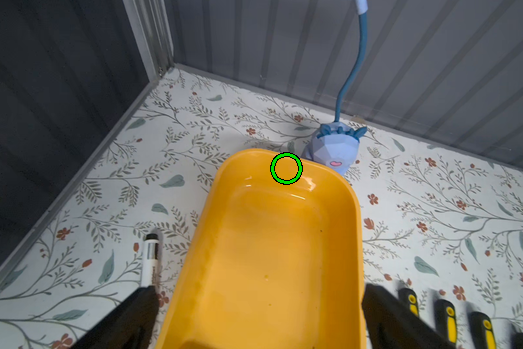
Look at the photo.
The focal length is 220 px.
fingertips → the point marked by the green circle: 19 cm
